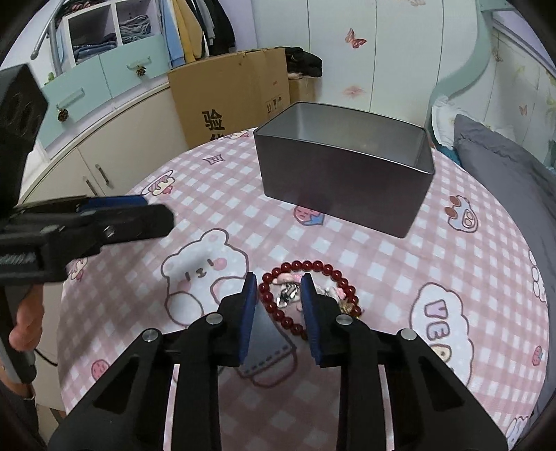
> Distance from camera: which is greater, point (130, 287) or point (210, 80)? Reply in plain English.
That would be point (210, 80).
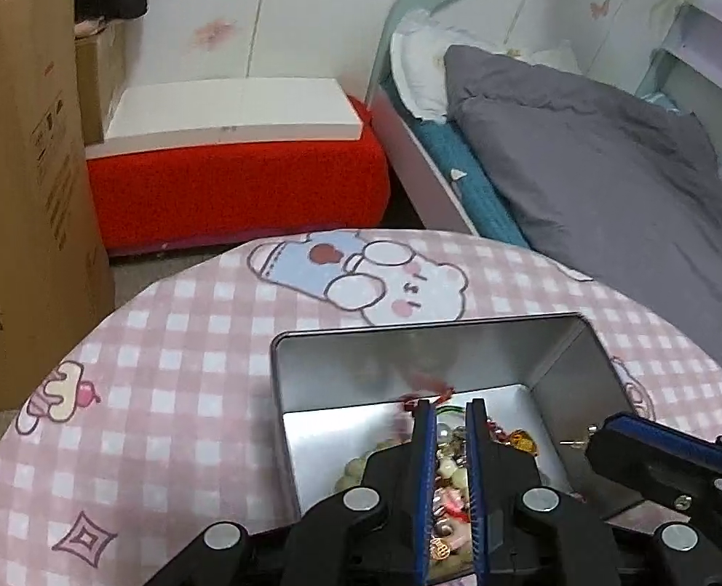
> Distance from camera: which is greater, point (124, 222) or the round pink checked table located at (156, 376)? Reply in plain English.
That would be point (124, 222).
